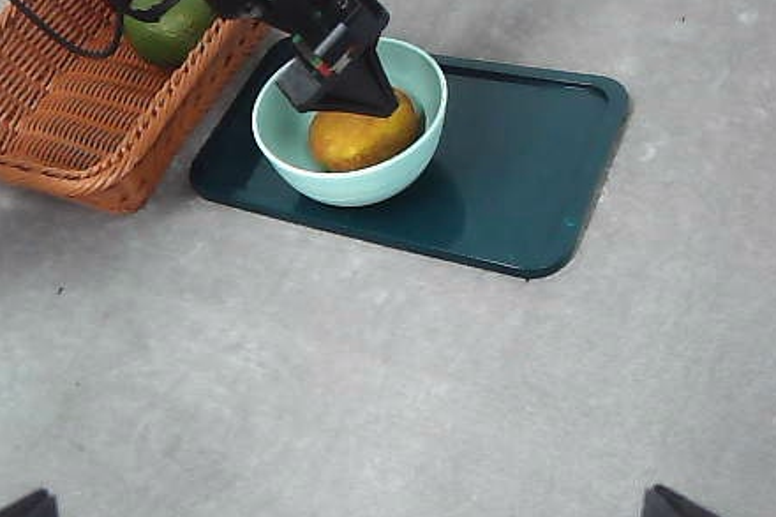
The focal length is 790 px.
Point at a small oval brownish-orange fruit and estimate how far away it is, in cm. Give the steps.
Pixel: (344, 140)
Edges: (311, 150), (420, 115)
Size in pixels = √((420 − 311)² + (150 − 115)²) = 114 px
True size ≈ 7.1 cm
Depth = focal length × true size ÷ size in pixels = 790 × 7.1 ÷ 114 = 49.2 cm
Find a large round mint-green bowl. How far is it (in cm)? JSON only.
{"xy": [411, 69], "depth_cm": 49.7}
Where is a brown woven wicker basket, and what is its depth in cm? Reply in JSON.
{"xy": [30, 113], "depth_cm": 61.5}
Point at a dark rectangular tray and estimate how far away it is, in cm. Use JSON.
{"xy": [505, 196], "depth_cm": 49.2}
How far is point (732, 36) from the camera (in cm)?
53.1
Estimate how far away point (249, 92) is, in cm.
58.8
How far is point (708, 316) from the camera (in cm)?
42.7
